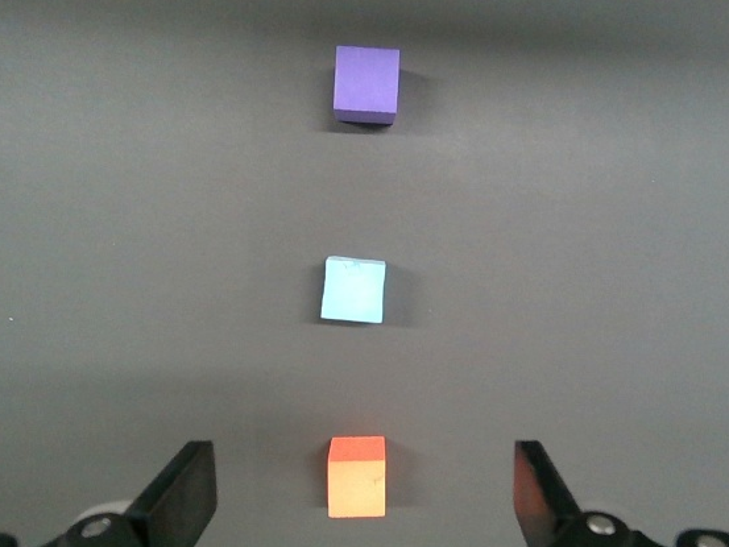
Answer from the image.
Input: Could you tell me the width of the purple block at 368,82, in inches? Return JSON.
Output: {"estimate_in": 2.5}
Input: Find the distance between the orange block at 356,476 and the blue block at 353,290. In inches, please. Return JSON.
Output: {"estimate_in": 7.8}
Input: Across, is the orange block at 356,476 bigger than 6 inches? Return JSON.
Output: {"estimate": false}
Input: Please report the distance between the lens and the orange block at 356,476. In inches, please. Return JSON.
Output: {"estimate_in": 21.3}
